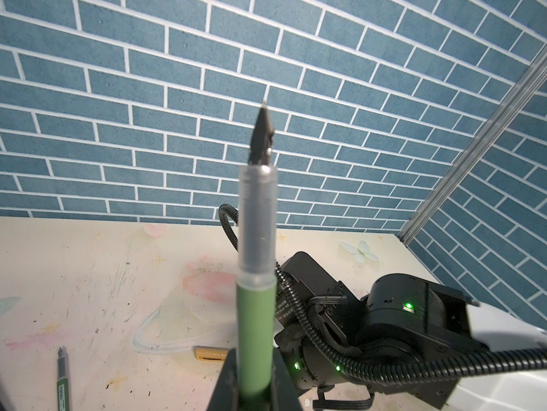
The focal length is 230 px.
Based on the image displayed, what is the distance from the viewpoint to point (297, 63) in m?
0.463

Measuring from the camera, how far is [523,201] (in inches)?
25.22

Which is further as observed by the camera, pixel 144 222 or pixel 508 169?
pixel 508 169

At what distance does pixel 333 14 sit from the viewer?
0.442 metres

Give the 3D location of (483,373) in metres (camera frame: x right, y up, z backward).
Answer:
(0.111, -0.083, -0.128)

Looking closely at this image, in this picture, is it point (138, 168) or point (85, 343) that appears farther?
point (138, 168)

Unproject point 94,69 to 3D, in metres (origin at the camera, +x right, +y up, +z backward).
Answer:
(-0.296, 0.208, -0.368)

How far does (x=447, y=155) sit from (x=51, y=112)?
0.954 metres

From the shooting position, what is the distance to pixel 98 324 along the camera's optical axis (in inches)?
13.11

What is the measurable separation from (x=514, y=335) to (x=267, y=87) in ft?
1.507

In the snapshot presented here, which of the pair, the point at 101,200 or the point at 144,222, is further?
the point at 144,222

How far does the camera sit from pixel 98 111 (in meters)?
0.399

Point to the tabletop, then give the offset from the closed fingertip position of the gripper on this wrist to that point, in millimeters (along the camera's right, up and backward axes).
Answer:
(74, 266), offset (-370, -49, -305)

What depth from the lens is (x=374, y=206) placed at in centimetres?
76.7

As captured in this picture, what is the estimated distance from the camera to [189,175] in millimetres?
518

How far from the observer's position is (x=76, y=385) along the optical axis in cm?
26.8

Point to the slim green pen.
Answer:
(256, 320)

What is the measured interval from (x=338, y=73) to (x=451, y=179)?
522 mm

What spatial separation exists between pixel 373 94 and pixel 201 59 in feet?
1.220
